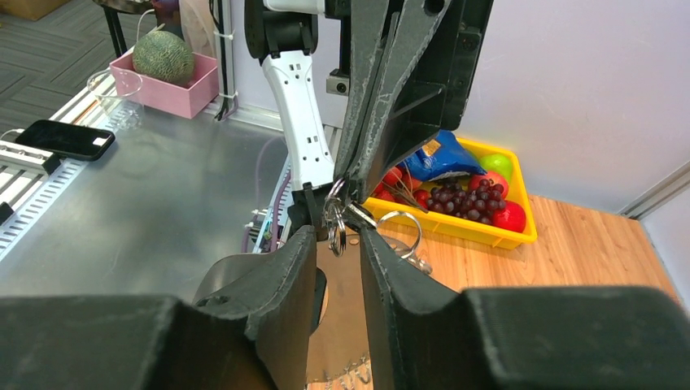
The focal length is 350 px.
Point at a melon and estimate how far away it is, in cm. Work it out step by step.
Location: (161, 56)
Opposite edges: (157, 79), (172, 33)
Apparent span = √((172 - 157)² + (79 - 33)²) = 48 px
Real span ≈ 10.2 cm
Depth = focal length · real span / apparent span = 350 · 10.2 / 48 = 74.4 cm
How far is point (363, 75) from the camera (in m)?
0.14
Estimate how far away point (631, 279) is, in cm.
70.8
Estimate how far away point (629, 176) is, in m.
0.79
